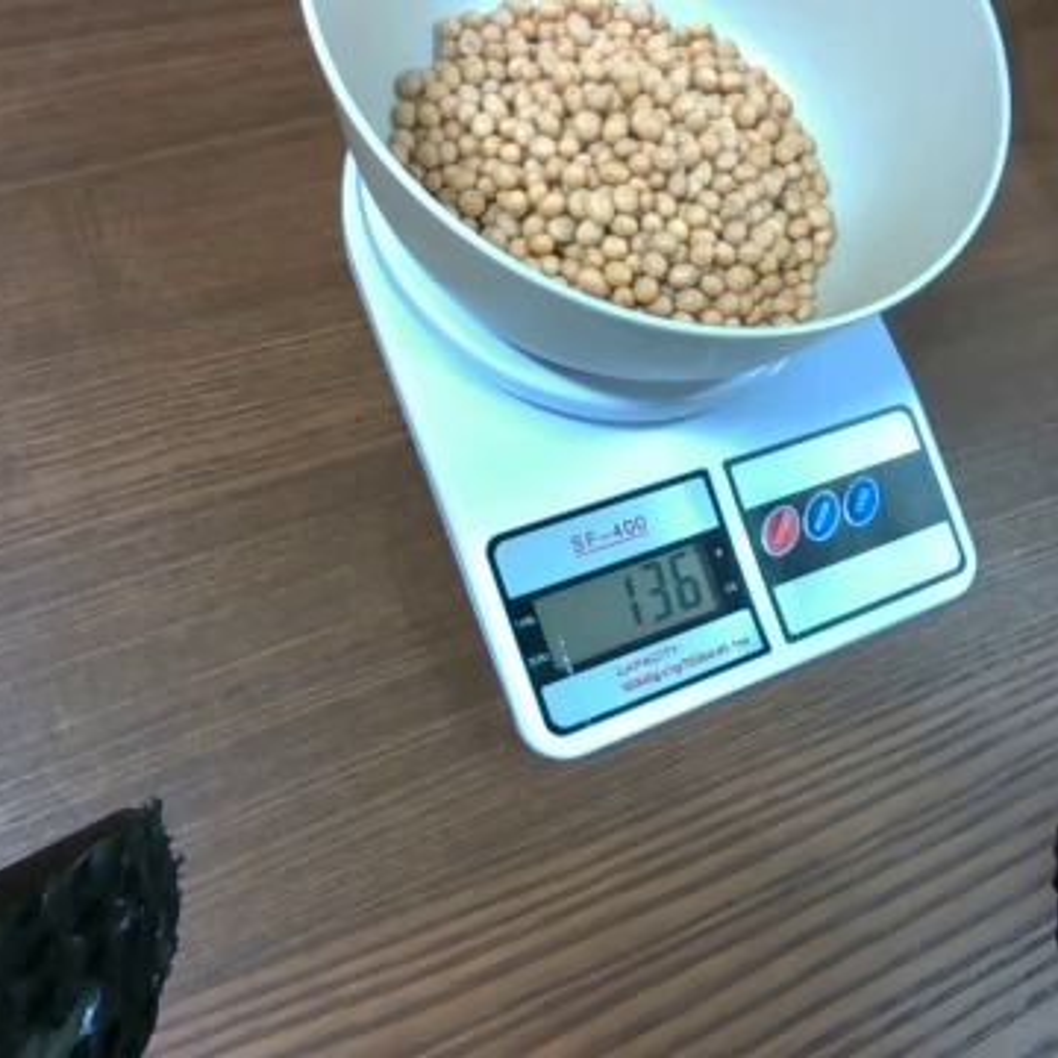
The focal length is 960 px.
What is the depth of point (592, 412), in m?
0.262
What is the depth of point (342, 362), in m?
0.278
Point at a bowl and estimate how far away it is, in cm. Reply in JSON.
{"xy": [889, 69], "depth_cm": 26.3}
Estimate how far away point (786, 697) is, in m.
0.285
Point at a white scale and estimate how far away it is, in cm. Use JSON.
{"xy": [706, 527], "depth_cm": 27.1}
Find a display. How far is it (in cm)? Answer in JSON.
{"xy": [653, 592], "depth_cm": 26.3}
